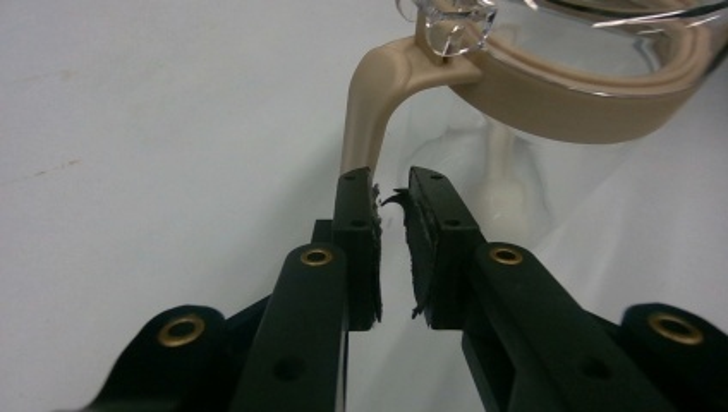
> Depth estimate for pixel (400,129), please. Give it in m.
0.205 meters
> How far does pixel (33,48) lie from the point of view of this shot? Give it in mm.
225 millimeters
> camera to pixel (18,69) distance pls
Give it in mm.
214 millimeters
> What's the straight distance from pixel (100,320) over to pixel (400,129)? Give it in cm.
16.1 centimeters
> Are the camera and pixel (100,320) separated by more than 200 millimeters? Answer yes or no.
no
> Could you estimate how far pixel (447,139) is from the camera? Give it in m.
0.203 meters
